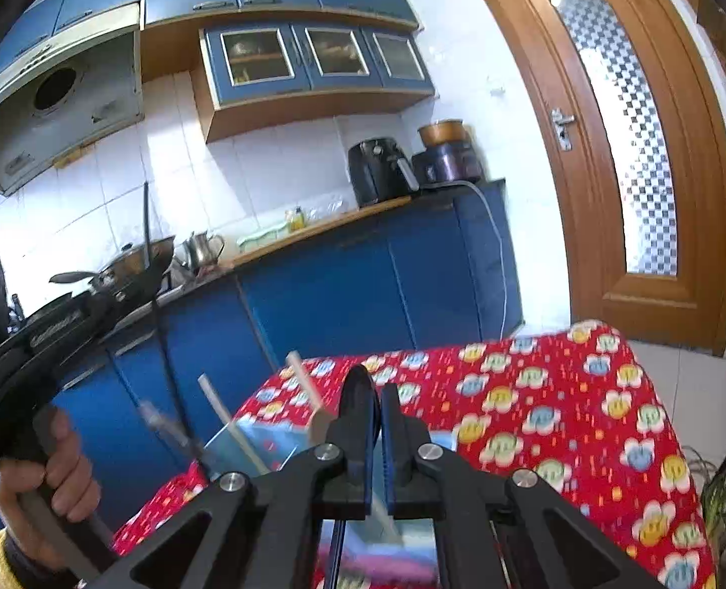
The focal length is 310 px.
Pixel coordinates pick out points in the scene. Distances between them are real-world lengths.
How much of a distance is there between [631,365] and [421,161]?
1292 millimetres

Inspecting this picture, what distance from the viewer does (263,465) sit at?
9.15 inches

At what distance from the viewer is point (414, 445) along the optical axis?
0.080 meters

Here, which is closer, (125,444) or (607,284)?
(125,444)

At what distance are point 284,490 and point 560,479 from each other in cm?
23.6

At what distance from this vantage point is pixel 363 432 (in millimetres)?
87

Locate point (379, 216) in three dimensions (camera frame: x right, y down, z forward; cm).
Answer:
(5.1, -24.6, 94.3)

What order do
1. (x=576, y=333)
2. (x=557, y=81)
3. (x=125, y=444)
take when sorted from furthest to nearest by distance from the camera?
(x=557, y=81) → (x=125, y=444) → (x=576, y=333)

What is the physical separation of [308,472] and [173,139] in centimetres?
138.6

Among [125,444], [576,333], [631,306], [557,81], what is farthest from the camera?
[631,306]

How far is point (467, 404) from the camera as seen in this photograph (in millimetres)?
315

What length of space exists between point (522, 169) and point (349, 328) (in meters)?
1.070

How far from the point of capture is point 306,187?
1.327m

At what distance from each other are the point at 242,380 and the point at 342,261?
0.431 meters

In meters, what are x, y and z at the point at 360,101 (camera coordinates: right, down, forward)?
(-0.018, -0.906, 1.235)

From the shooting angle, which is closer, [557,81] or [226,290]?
[226,290]

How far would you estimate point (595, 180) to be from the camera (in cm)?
92.1

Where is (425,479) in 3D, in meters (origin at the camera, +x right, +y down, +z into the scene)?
(0.016, 0.048, 0.069)

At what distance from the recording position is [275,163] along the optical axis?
123.9cm

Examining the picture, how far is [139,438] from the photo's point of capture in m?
0.571

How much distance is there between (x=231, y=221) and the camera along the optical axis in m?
1.162

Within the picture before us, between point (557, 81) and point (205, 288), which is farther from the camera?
point (557, 81)

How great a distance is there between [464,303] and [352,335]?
1.786 ft
